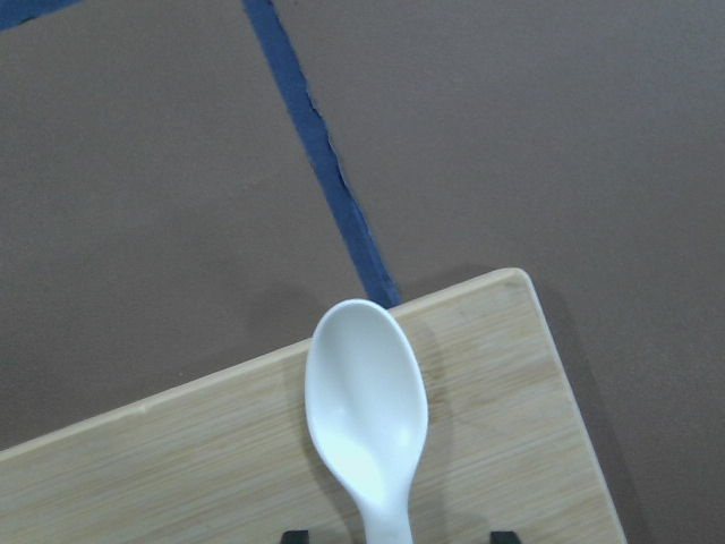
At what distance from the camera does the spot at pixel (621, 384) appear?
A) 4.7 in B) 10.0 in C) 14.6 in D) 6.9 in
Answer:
D) 6.9 in
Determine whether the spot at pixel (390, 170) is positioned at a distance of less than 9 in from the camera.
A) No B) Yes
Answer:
B) Yes
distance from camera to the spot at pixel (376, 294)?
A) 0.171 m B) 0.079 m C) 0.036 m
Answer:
A) 0.171 m
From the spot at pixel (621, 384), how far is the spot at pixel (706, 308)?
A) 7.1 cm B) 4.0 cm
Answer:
B) 4.0 cm
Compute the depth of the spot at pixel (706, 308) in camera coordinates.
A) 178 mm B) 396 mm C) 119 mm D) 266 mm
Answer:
A) 178 mm
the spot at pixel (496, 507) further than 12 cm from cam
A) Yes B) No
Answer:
A) Yes
